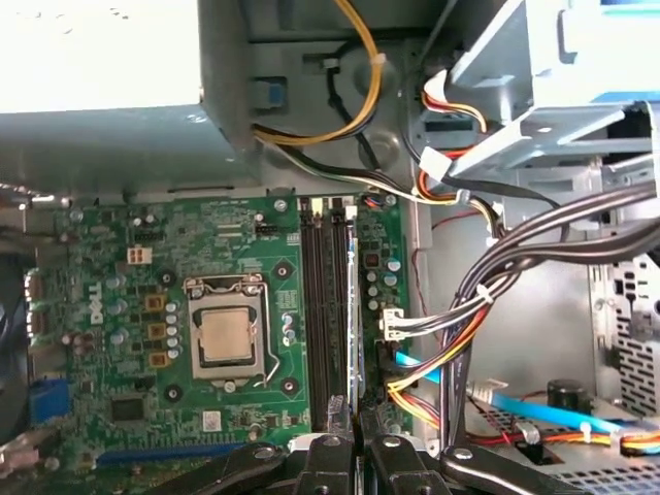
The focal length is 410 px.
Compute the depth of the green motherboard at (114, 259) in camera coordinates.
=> 26.5 centimeters
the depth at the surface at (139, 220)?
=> 25.7 centimeters
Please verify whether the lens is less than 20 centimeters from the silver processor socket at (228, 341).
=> no
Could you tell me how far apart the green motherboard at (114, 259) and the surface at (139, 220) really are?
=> 3.3 centimeters
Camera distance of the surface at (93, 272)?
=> 26.4 centimeters
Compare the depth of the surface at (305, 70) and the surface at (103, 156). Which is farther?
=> the surface at (305, 70)
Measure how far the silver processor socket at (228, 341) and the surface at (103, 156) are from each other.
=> 13.3 centimeters
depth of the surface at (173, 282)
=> 26.6 centimeters
